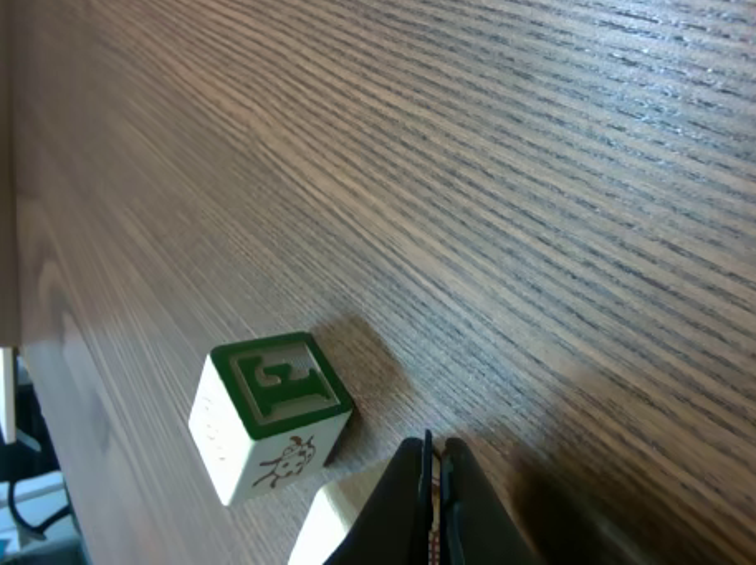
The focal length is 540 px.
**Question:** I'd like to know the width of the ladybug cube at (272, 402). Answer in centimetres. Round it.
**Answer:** 4 cm

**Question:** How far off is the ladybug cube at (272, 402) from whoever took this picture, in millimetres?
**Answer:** 131 mm

